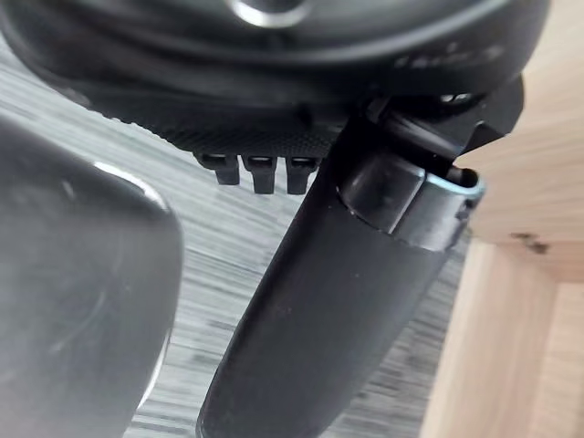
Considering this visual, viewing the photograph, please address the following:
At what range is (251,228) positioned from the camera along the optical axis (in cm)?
60.2

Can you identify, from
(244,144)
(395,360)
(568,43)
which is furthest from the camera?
(395,360)

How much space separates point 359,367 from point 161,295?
7.7cm

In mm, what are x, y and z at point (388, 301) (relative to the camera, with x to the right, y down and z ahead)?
(17, 13, 53)

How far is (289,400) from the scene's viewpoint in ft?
0.206

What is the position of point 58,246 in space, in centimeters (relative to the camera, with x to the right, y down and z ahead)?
(-6.5, 0.3, 7.3)

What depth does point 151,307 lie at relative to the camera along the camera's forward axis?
9.8 centimetres

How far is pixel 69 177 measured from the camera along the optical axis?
79mm

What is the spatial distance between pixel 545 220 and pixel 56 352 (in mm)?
812

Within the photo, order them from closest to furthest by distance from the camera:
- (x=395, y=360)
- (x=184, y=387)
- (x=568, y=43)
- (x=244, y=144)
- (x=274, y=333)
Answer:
1. (x=274, y=333)
2. (x=244, y=144)
3. (x=568, y=43)
4. (x=184, y=387)
5. (x=395, y=360)

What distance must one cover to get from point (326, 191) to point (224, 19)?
0.030m

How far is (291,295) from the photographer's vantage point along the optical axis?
0.057 m

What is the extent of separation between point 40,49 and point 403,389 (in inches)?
34.92

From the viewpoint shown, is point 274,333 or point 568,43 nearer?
point 274,333

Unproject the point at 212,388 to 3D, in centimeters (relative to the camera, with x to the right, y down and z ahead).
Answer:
(-2.6, 4.4, 7.9)

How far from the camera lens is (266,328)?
0.199 feet

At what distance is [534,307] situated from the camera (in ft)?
2.814

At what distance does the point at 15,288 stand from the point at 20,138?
5.6 centimetres

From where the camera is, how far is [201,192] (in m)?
0.566

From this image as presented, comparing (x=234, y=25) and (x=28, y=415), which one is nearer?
(x=234, y=25)

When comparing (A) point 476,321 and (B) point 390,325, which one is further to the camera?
(A) point 476,321

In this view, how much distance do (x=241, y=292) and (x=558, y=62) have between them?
0.639m

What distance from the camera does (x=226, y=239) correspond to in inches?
22.91
